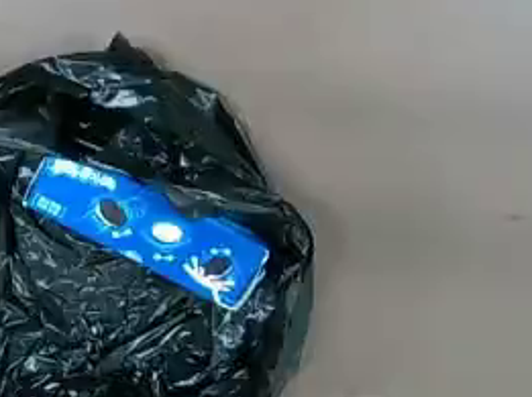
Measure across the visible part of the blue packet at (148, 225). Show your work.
True size ~ 17.6 cm
Opposite edges: (40, 171), (259, 280)
Apparent size = sqrt((259 - 40)**2 + (280 - 171)**2) = 245 px
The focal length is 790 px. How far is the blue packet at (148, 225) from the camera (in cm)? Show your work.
Distance from the camera = focal length * true size / apparent size = 790 * 17.6 / 245 = 56.8 cm
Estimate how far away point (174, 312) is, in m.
0.637
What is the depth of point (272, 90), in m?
0.607
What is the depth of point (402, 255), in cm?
63.4
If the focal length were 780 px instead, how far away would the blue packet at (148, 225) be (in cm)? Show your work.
Distance from the camera = focal length * true size / apparent size = 780 * 17.6 / 245 = 56.0 cm
